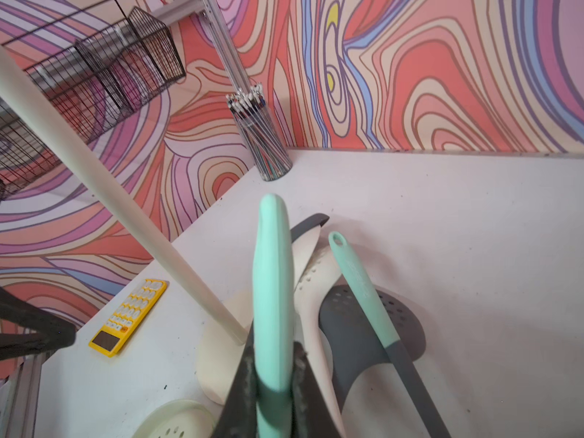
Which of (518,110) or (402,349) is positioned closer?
(402,349)

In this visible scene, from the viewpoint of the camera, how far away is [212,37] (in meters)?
0.603

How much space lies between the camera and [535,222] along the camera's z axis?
0.299m

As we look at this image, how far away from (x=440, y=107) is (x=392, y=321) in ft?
1.182

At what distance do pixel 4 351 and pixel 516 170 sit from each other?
547 mm

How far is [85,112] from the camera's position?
1.509ft

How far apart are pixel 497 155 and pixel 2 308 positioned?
56.0 centimetres

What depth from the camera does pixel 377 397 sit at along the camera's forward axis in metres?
0.233

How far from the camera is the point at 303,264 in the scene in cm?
28.3

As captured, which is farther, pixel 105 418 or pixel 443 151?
pixel 443 151

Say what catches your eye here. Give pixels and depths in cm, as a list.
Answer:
- yellow calculator (130, 318): 41.8 cm

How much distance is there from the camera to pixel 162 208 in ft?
1.983

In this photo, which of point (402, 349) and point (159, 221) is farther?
point (159, 221)

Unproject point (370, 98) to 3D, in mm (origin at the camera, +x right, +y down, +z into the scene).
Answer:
(150, -222, 497)

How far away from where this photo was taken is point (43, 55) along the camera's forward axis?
1.312 feet

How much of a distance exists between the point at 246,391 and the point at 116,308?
0.554 m

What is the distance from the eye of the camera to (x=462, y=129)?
16.99 inches

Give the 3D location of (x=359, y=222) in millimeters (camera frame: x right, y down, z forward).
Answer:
(104, 5, 398)
